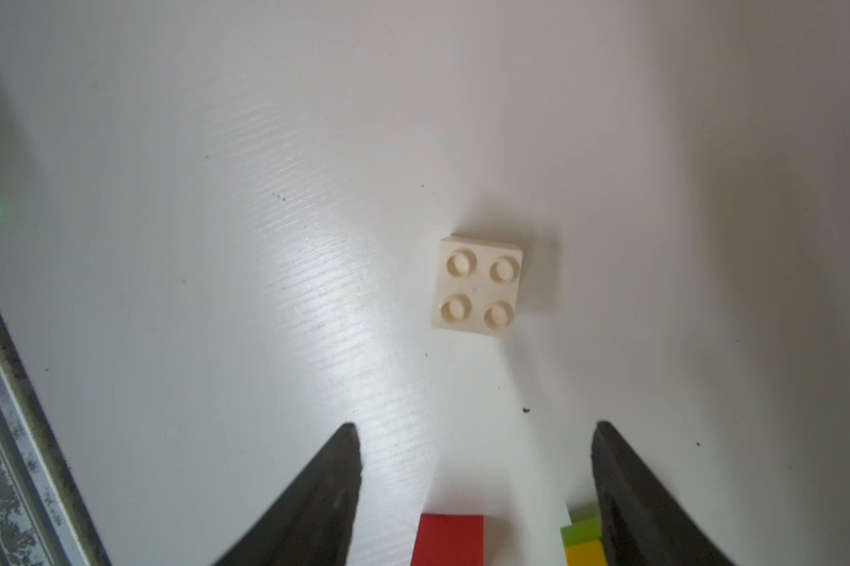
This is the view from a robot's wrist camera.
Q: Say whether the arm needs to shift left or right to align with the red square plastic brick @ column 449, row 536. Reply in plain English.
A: The lateral correction needed for the red square plastic brick @ column 449, row 536 is to the left.
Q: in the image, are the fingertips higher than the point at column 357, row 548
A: Yes.
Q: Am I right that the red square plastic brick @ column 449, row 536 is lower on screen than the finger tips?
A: Yes.
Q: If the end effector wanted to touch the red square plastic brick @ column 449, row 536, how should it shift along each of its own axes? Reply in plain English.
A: Using the gripper's own axes, the move from the fingertips to the red square plastic brick @ column 449, row 536 is 1.4 cm to the left, 9.9 cm down and 3.0 cm forward.
